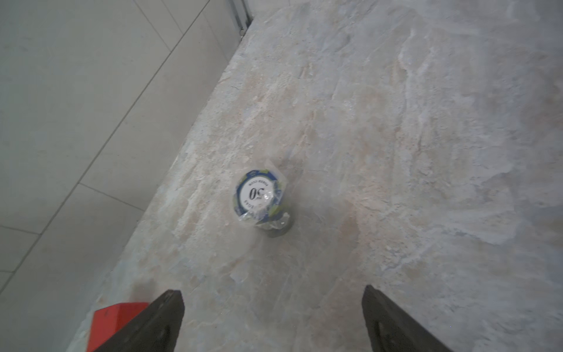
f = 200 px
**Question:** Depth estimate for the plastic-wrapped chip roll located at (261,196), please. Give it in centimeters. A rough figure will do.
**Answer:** ~14cm

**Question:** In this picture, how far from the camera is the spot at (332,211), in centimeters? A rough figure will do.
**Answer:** ~16cm

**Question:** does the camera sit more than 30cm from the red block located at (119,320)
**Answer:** no

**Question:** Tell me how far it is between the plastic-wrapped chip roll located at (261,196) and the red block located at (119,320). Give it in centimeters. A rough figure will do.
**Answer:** ~15cm

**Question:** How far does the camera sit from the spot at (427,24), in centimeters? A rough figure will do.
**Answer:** ~21cm

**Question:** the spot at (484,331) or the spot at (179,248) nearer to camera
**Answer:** the spot at (484,331)

